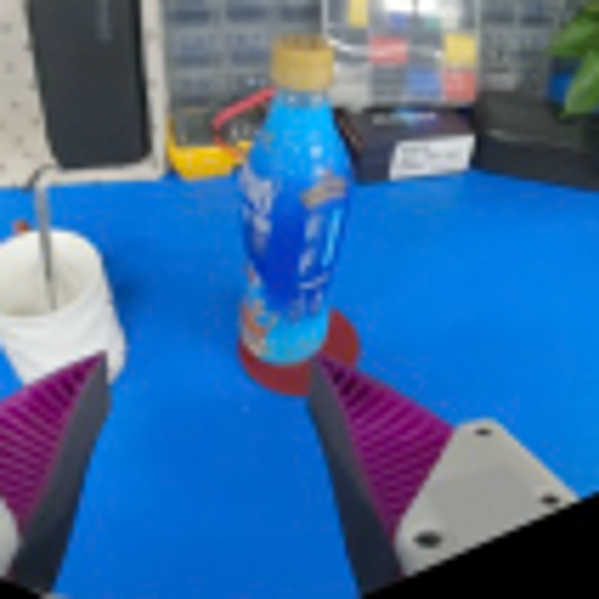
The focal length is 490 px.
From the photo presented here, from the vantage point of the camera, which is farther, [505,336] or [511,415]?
[505,336]

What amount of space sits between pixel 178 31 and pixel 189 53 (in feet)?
0.10

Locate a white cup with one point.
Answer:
[48,291]

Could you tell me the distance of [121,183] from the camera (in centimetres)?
48.9

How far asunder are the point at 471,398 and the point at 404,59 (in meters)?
0.37

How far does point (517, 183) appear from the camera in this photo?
52.9 cm

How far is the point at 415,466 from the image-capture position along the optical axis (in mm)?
99

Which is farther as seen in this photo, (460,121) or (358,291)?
(460,121)

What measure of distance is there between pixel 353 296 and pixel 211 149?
21.2cm

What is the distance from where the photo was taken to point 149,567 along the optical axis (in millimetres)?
248

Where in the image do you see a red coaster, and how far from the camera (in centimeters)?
(285,375), 34.6 centimeters

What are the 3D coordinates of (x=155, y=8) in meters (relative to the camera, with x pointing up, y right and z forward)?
(0.253, -0.122, 0.365)

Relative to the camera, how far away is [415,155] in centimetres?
50.6

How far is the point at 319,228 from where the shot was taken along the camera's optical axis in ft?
0.85

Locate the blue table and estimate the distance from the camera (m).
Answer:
[534,302], 0.403 m

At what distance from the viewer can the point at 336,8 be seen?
45.6 cm

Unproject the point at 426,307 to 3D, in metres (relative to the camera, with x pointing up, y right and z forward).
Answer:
(-0.011, 0.104, 0.398)

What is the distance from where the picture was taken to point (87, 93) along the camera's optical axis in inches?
16.19

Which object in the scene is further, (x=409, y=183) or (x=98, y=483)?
(x=409, y=183)

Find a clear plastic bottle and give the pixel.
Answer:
(296, 206)

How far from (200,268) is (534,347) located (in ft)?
0.95
